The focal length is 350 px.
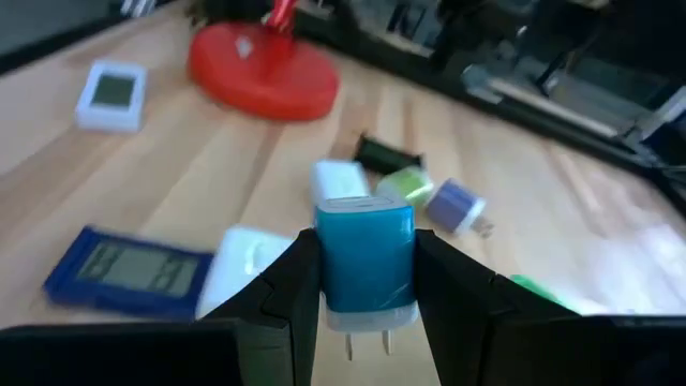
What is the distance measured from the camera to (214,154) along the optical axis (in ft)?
0.834

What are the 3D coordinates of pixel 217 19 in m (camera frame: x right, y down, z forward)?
(-0.140, -0.191, 0.391)

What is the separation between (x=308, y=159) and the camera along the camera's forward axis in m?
0.288

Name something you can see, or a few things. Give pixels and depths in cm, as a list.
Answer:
- small blue plug adapter (364,263): 9.6 cm

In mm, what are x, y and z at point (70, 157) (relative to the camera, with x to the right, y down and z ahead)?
(-165, -20, 210)

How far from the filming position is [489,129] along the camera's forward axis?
468 mm

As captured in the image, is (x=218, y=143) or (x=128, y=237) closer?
(x=128, y=237)

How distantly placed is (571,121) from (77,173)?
0.662 metres

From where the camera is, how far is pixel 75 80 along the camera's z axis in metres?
0.261

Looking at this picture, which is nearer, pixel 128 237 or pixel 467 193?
pixel 128 237

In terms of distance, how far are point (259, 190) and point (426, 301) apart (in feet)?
0.575

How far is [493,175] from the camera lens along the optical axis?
376mm

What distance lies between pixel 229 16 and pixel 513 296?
0.432 meters

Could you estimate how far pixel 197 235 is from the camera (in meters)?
0.202

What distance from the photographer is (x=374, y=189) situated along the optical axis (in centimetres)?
28.6

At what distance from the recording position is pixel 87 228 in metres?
0.169

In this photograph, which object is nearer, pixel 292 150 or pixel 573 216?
pixel 292 150

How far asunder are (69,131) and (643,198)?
645 millimetres
